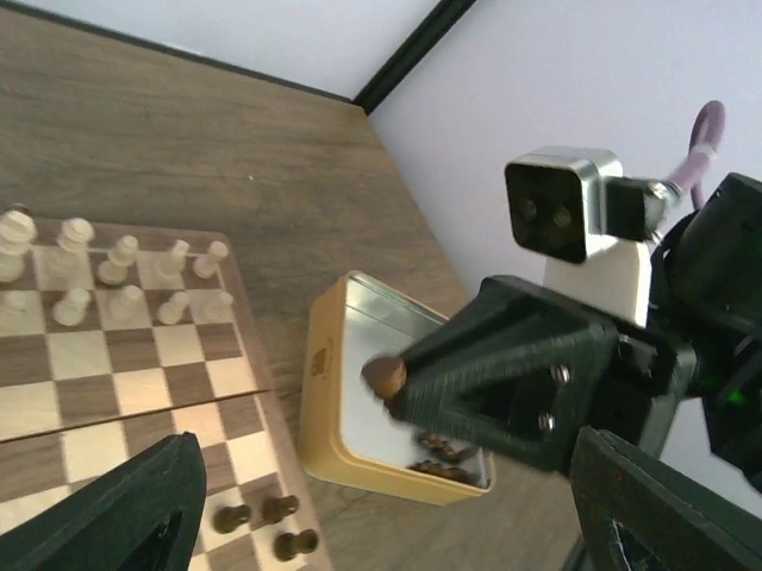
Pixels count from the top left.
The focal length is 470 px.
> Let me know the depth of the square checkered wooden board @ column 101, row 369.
approx. 284 mm
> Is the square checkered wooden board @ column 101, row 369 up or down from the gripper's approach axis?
down
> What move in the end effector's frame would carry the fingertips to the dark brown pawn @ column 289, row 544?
left by 62 mm, then down by 202 mm, then forward by 129 mm
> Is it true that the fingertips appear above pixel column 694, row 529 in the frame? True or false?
true
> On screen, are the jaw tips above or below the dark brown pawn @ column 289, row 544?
above
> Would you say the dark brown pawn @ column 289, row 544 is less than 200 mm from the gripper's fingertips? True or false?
false
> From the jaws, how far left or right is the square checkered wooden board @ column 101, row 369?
left by 175 mm
